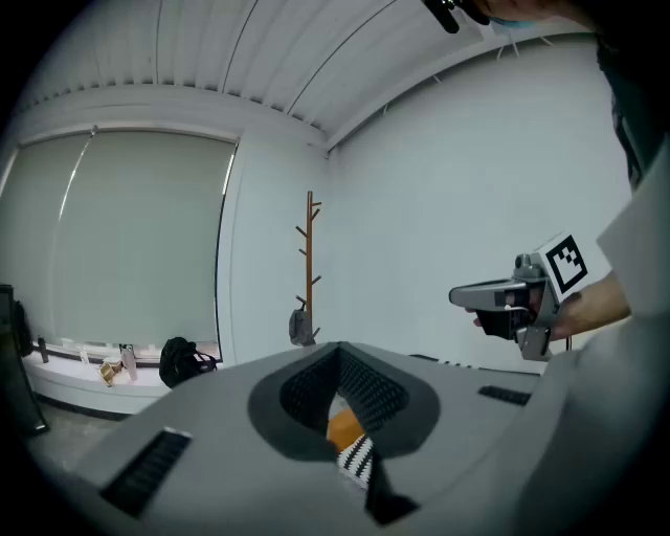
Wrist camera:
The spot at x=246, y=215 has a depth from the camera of thirty-eight inches.
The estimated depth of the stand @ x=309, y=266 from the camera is thirty-two inches.
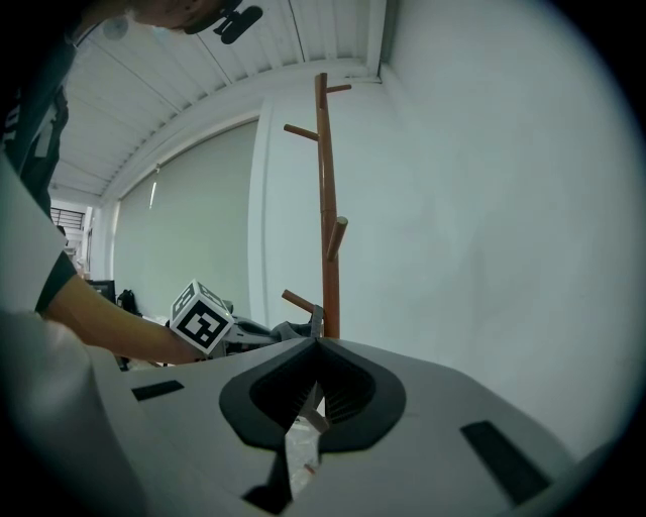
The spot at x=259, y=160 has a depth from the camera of twenty-nine inches.
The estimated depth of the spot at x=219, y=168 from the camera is thirty-four inches.
